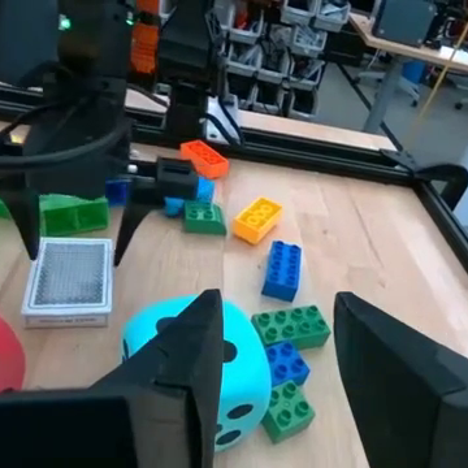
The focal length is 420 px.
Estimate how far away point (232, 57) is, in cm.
202.2
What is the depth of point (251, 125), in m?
0.69
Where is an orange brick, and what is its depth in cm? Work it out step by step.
Position in the image: (209, 163)
Edges: (183, 144), (225, 175)
Size in pixels = √((225 − 183)² + (175 − 144)²) = 52 px
Actual size ≈ 7.2 cm
Distance from the camera = focal length × actual size ÷ size in pixels = 420 × 7.2 ÷ 52 = 58.2 cm
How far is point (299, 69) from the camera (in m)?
2.09
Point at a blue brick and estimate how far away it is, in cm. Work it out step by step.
Position in the image: (285, 252)
Edges: (266, 268), (299, 274)
Size in pixels = √((299 − 266)² + (274 − 268)²) = 34 px
Actual size ≈ 3.3 cm
Distance from the camera = focal length × actual size ÷ size in pixels = 420 × 3.3 ÷ 34 = 40.8 cm
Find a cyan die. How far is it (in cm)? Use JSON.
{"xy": [245, 384], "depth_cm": 24.0}
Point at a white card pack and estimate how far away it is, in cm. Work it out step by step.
Position in the image: (68, 297)
Edges: (27, 282), (111, 282)
Size in pixels = 111 − 27 = 84 px
Actual size ≈ 6.6 cm
Distance from the camera = focal length × actual size ÷ size in pixels = 420 × 6.6 ÷ 84 = 33.0 cm
